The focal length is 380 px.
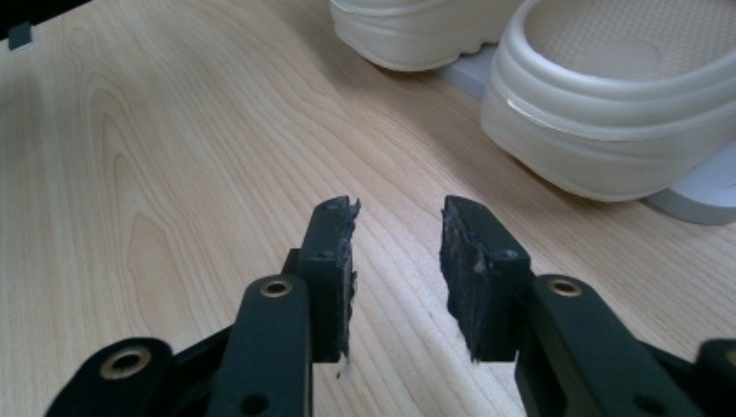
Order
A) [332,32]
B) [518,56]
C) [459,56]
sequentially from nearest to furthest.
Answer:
[518,56] < [459,56] < [332,32]

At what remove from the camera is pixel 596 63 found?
156mm

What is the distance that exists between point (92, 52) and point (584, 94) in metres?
0.383

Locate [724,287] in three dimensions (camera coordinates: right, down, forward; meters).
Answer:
(0.132, 0.029, 0.138)

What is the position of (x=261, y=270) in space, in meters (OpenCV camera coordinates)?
(-0.049, 0.028, 0.176)

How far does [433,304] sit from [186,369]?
4.19 inches

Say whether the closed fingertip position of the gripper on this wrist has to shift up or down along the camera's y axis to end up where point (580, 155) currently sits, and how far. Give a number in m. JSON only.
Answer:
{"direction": "up", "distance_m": 0.027}

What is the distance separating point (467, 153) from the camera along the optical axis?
0.193m

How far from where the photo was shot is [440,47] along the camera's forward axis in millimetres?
202

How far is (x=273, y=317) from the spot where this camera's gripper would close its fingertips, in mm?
55

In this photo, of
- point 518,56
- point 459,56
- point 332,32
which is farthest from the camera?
point 332,32

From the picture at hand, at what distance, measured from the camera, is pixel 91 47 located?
331 mm

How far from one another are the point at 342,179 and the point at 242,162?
6.4 cm

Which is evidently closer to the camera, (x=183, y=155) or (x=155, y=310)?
(x=155, y=310)

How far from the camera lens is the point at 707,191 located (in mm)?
147

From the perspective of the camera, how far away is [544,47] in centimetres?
15.5

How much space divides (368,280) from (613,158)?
10.3 cm

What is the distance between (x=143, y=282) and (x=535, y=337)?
0.182m

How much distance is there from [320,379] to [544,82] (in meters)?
0.134

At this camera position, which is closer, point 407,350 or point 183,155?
point 407,350

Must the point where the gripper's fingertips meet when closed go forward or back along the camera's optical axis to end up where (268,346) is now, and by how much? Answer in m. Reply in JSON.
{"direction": "back", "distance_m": 0.054}

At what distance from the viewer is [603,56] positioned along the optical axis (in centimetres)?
15.7

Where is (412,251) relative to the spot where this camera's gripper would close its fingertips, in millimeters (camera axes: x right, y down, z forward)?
(11, 10, 55)

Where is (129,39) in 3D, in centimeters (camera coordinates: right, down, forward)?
(-20.7, -14.9, 32.6)

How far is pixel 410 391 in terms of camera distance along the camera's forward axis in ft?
0.448

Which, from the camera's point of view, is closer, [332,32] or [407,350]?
[407,350]

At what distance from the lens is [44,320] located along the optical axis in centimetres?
18.2
